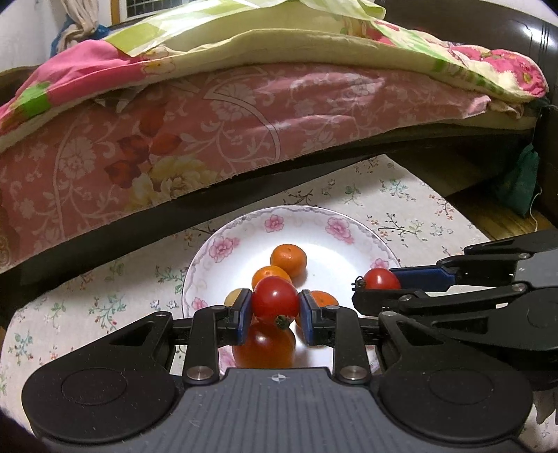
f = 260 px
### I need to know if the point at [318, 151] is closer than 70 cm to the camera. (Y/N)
Y

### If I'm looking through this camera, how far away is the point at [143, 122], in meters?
0.203

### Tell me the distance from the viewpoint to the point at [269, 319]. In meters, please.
0.142

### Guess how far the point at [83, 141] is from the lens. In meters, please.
0.183

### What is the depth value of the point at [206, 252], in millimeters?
228

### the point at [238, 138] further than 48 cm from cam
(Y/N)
N

